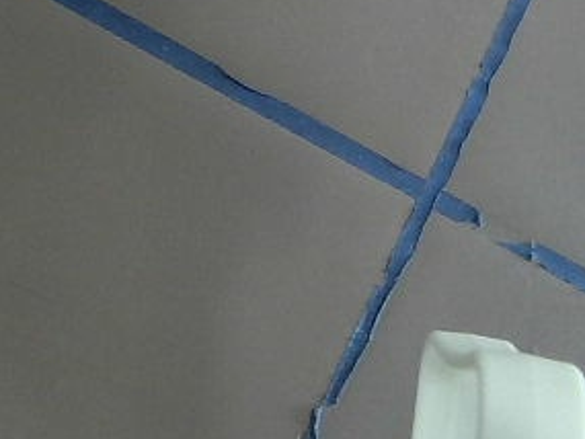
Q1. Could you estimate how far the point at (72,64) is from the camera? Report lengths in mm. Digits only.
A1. 384

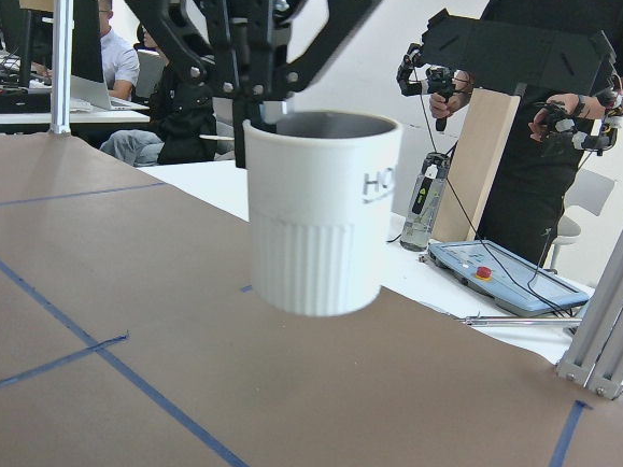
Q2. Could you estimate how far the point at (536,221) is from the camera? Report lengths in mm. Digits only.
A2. 1580

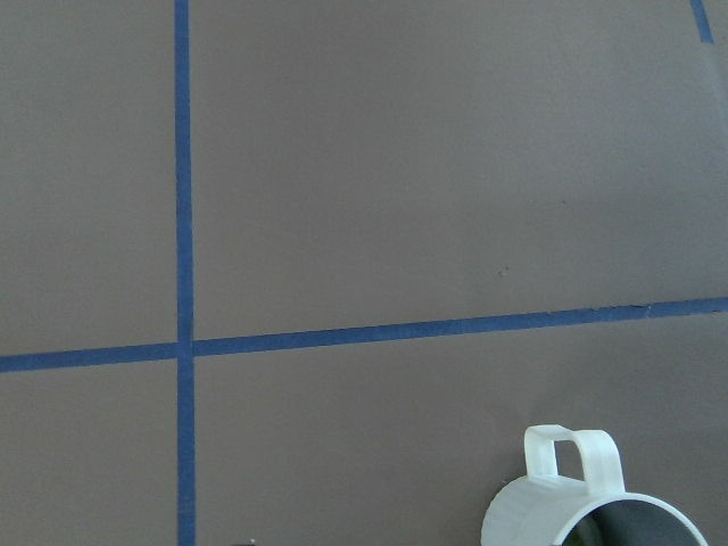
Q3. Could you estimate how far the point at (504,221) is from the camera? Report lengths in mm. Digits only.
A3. 367

